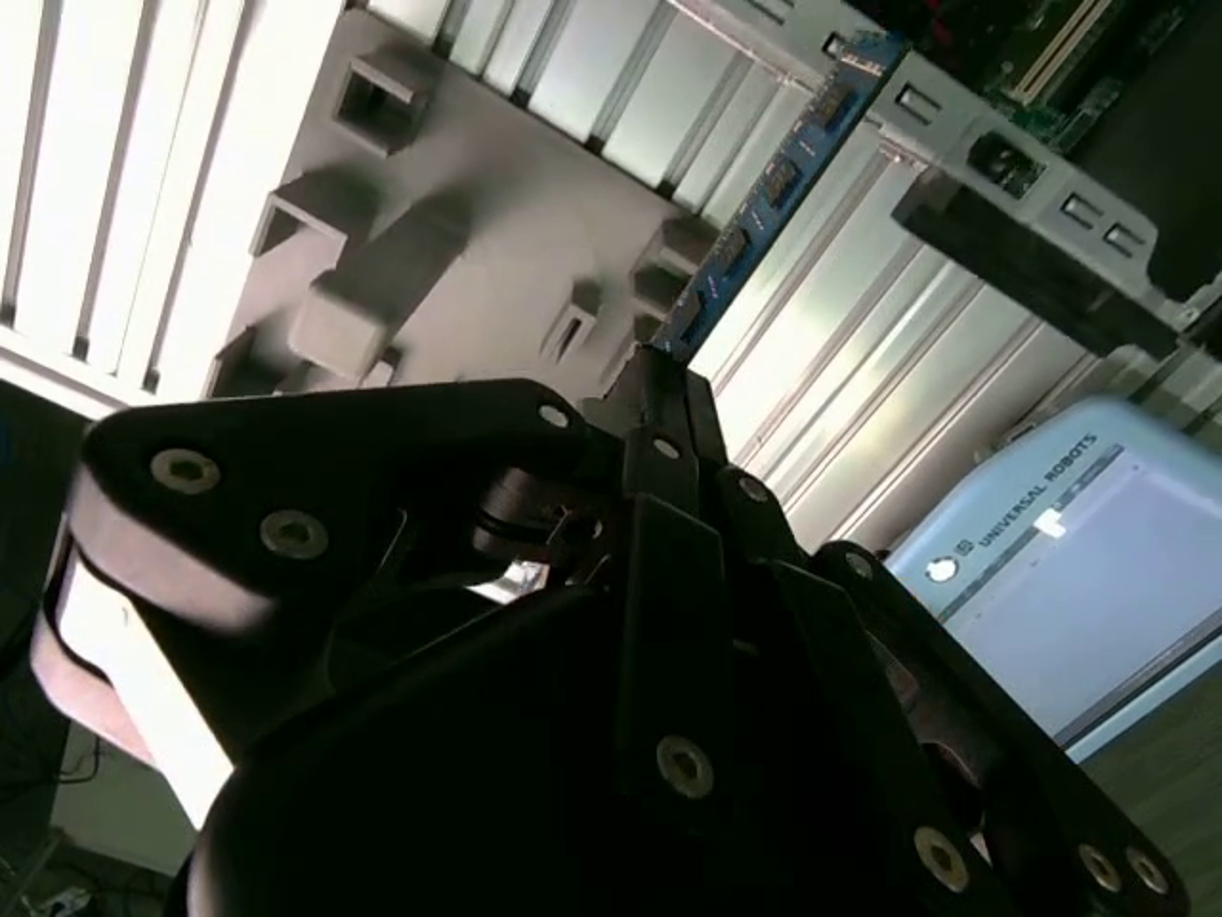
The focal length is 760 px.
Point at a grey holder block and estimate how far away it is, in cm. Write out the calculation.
Pixel: (388, 85)
Edges: (342, 81), (425, 111)
Apparent span = √((425 − 342)² + (111 − 81)²) = 88 px
Physical span ≈ 3.8 cm
Distance = focal length × physical span ÷ apparent span = 760 × 3.8 ÷ 88 = 32.8 cm
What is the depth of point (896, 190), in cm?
35.5
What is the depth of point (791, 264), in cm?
37.7
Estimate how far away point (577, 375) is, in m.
0.408
